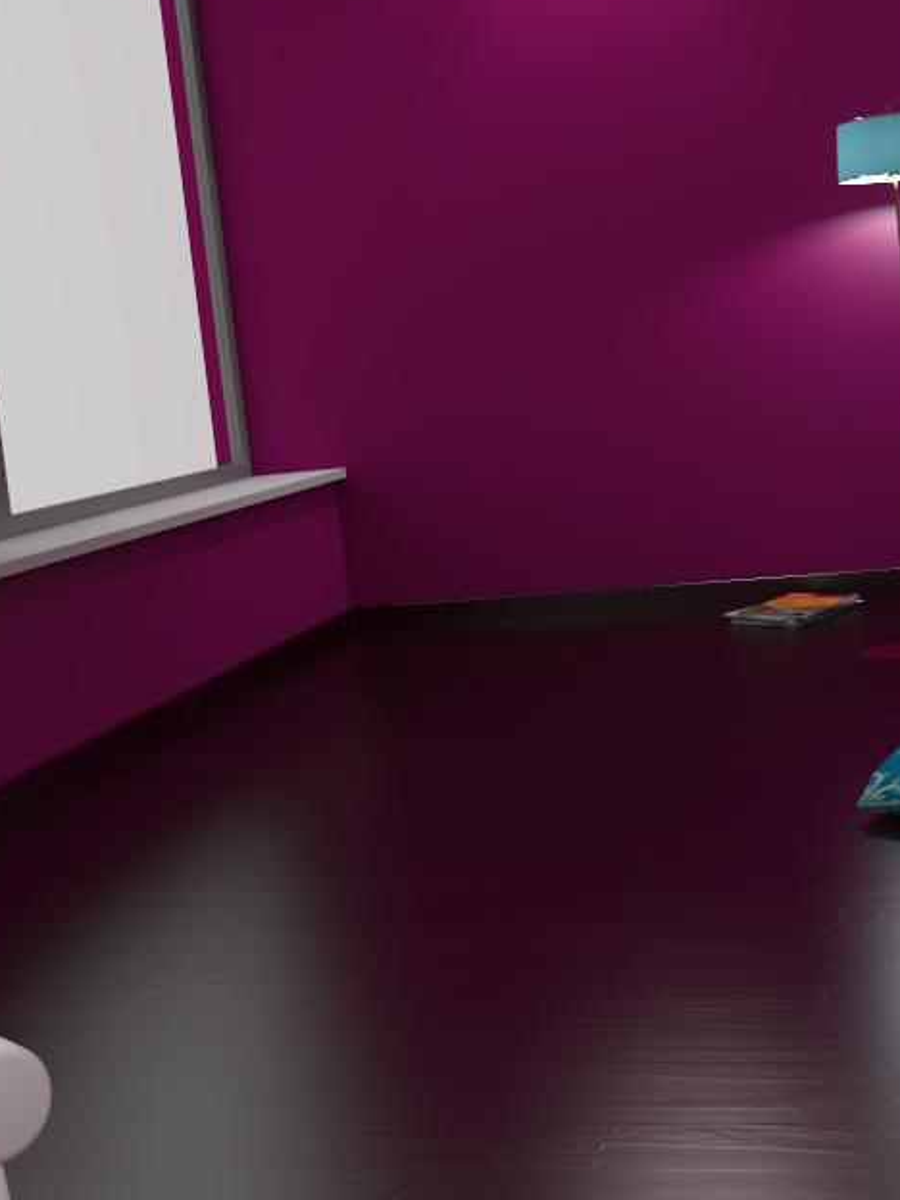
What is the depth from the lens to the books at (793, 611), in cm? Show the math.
Edge pixels: (725, 615), (862, 602)
Actual size across the view ≈ 38.4 cm
Apparent size = sqrt((862 - 725)^2 + (615 - 602)^2) = 138 px
Focal length ≈ 1710 px
Depth = focal length * actual size / apparent size = 1710 * 38.4 / 138 = 475.8 cm
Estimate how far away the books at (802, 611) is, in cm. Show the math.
Edge pixels: (725, 614), (859, 605)
Actual size across the view ≈ 37.4 cm
Apparent size = sqrt((859 - 725)^2 + (614 - 605)^2) = 134 px
Depth = focal length * actual size / apparent size = 1710 * 37.4 / 134 = 477.3 cm
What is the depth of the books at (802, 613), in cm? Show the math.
Edge pixels: (724, 614), (863, 603)
Actual size across the view ≈ 38.7 cm
Apparent size = sqrt((863 - 724)^2 + (614 - 603)^2) = 139 px
Depth = focal length * actual size / apparent size = 1710 * 38.7 / 139 = 476.1 cm
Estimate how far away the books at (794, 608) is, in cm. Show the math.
Edge pixels: (726, 614), (862, 602)
Actual size across the view ≈ 38.1 cm
Apparent size = sqrt((862 - 726)^2 + (614 - 602)^2) = 137 px
Depth = focal length * actual size / apparent size = 1710 * 38.1 / 137 = 475.6 cm
